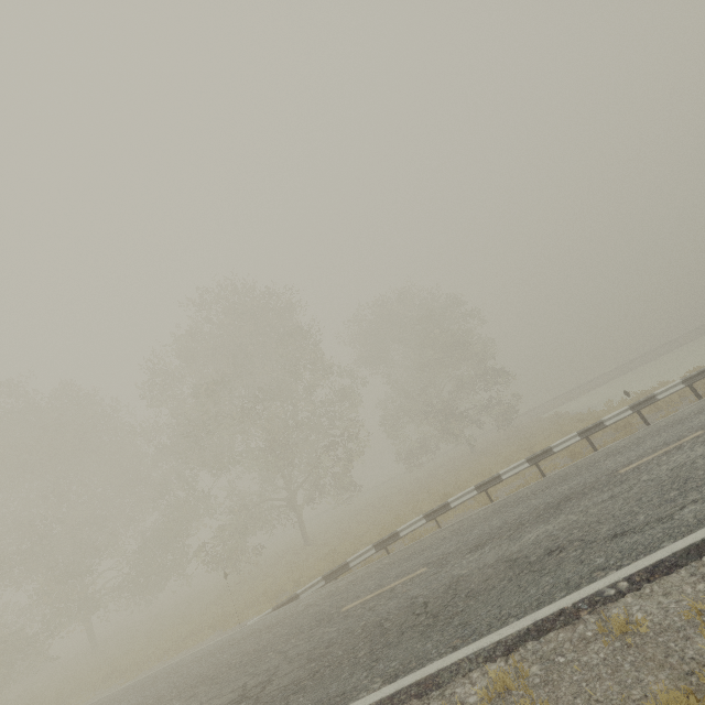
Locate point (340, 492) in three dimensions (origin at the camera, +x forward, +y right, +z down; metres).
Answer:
(27.27, -0.89, 10.86)

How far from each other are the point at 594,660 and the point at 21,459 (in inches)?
1119

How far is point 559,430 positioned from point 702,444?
13.1m

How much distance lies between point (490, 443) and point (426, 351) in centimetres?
899

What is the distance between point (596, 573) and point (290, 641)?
21.9 feet

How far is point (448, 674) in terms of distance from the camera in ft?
15.5

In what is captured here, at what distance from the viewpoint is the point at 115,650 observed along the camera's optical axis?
18406 mm

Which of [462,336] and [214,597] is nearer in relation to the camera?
[214,597]

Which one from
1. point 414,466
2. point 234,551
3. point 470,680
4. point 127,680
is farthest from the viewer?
point 414,466

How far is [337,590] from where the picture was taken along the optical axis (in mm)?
10242

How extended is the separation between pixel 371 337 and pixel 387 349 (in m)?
2.54

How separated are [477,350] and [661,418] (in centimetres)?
1654

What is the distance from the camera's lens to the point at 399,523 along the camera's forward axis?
14242mm

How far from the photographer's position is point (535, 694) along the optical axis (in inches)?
153

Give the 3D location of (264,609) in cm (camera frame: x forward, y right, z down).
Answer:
(1267, -315, 925)

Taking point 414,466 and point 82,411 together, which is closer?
point 82,411

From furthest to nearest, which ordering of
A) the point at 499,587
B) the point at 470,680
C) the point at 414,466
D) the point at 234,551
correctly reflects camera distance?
the point at 414,466
the point at 234,551
the point at 499,587
the point at 470,680

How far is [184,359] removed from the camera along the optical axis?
2250 cm

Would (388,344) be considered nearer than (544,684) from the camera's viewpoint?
No

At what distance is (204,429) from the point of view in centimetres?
1728

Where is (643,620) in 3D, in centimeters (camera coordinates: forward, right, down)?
(409, 338, 311)

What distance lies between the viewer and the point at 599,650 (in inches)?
159

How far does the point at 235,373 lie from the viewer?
864 inches
